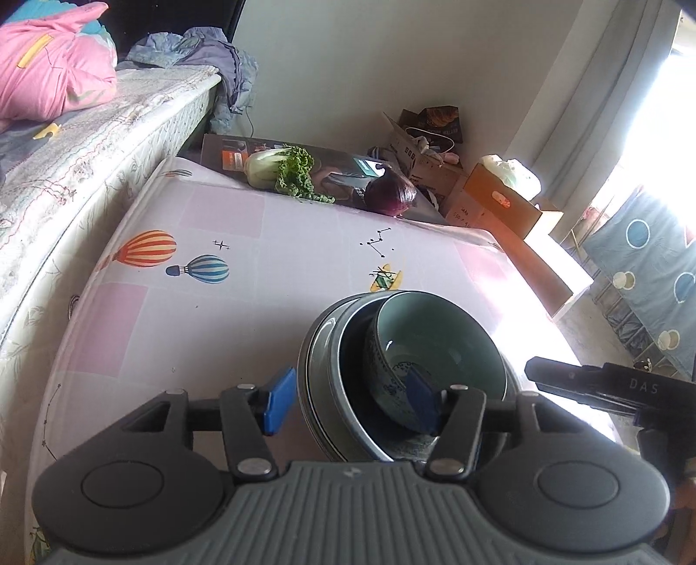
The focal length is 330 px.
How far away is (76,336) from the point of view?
0.197 m

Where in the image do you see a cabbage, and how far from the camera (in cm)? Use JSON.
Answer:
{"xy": [278, 170], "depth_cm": 50.3}

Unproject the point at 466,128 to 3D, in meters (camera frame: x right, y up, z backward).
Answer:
(0.690, 1.000, -1.658)

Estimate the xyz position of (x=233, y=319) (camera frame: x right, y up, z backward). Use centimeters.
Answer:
(-10.1, -1.9, -26.6)

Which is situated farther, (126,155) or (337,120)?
(337,120)

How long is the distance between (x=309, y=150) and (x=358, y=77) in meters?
1.302

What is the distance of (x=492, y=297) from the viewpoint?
457 mm

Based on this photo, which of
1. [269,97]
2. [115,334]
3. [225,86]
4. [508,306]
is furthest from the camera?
[269,97]

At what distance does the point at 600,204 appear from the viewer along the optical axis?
7.113 feet

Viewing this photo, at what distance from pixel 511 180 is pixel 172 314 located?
1.089 meters

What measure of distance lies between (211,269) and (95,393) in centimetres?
16.7

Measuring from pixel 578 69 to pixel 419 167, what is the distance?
1.098 m

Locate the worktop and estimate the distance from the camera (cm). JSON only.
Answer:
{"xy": [260, 304], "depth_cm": 29.0}

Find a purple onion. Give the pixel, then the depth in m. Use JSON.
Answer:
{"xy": [391, 195], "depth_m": 0.575}

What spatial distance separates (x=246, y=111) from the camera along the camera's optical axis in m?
1.604

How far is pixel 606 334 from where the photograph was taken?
1.780 m

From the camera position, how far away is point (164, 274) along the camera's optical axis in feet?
0.888

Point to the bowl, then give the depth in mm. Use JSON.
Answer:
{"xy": [440, 343], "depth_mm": 248}

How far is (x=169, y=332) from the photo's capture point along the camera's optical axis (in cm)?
23.2

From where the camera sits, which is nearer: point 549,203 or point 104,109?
point 104,109

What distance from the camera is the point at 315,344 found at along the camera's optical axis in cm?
22.4
